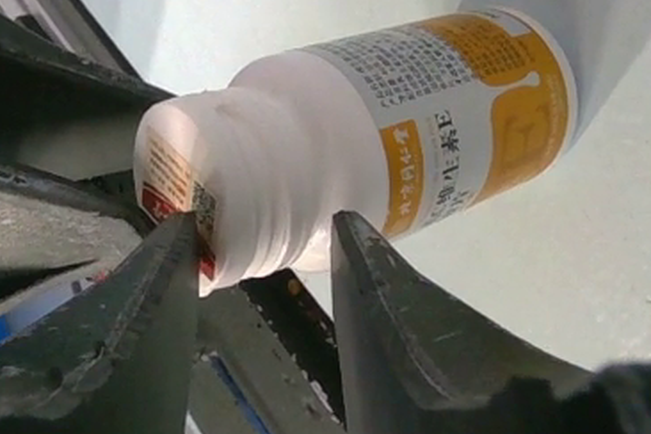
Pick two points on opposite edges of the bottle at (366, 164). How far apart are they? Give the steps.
Real size ≈ 4.4 cm
Edge pixels: (317, 45), (396, 235)
Size in pixels = √((396 - 317)² + (235 - 45)²) = 206 px
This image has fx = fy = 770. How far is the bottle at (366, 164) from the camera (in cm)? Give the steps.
Distance = focal length × real size / size in pixels = 770 × 4.4 / 206 = 16.4 cm
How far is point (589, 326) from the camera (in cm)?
21.1
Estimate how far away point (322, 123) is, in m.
0.15
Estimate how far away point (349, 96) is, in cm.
15.6
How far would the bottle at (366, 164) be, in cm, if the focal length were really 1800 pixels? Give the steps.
Distance = focal length × real size / size in pixels = 1800 × 4.4 / 206 = 38.4 cm
